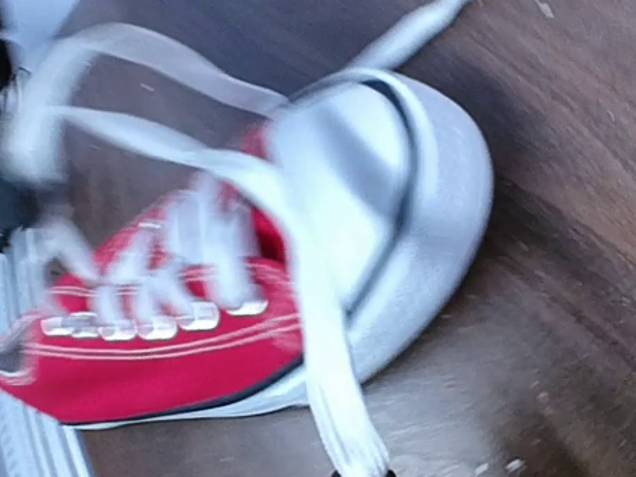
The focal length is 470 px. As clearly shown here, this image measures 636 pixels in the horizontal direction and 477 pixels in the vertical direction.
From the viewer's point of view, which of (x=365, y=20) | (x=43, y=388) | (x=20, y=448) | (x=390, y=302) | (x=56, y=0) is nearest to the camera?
(x=390, y=302)

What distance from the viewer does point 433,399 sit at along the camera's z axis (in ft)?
0.441

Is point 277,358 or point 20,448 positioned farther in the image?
point 20,448

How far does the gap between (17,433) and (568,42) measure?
0.415 meters

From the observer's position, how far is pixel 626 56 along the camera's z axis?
0.400 feet

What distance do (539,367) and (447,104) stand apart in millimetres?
77

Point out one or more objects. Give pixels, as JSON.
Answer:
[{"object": "white lace", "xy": [330, 380]}]

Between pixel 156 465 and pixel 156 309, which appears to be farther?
pixel 156 465

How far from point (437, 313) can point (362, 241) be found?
1.74 inches

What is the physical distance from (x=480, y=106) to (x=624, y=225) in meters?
0.063

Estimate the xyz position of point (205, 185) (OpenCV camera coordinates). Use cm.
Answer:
(-3.6, -1.7, 14.7)

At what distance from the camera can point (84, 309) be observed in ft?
0.485

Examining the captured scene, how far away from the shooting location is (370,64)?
18.0 centimetres

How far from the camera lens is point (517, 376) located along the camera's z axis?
122 millimetres

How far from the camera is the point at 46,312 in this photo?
0.501ft

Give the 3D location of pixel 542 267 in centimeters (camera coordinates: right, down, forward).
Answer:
(6.4, 0.9, 12.6)

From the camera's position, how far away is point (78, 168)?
12.73 inches

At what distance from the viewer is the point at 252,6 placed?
245mm
